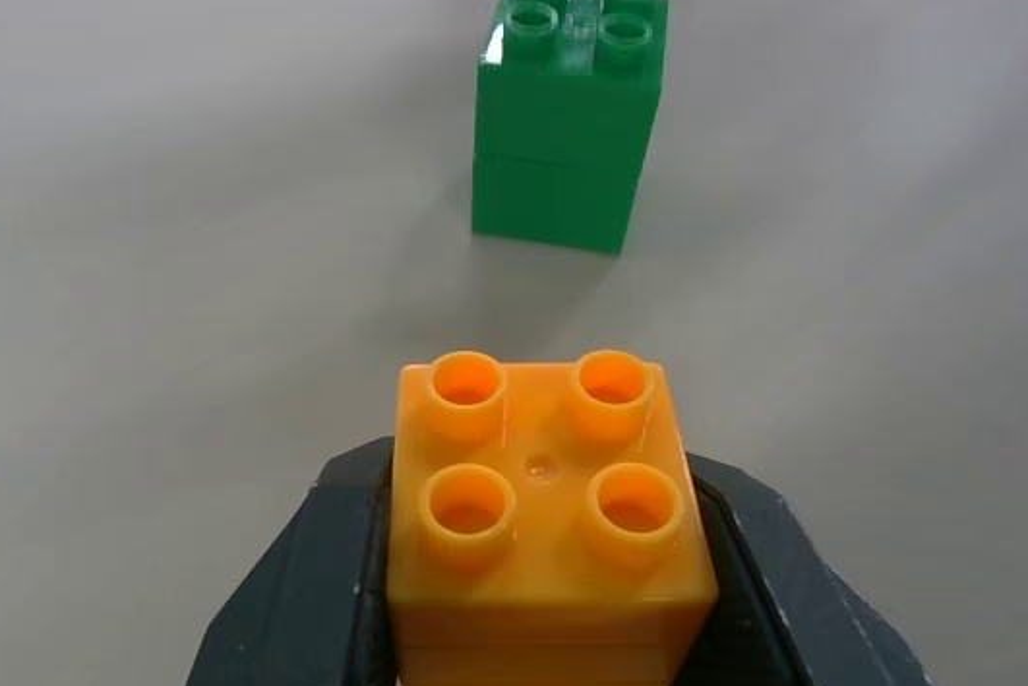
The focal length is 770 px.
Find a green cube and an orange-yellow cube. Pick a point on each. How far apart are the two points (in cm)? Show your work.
Green cube: pixel (568, 124), depth ~ 14.4 cm
Orange-yellow cube: pixel (543, 541), depth ~ 7.4 cm
Offset in the image plane ~ 6.9 cm
Depth offset = 14.4 - 7.4 = 7.0 cm
Straight-line distance = sqrt(offset in the image plane**2 + depth offset**2) = sqrt(6.9**2 + 7.0**2) = 9.8 cm
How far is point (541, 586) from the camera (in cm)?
7.1
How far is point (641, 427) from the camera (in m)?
0.08
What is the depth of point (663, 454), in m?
0.08
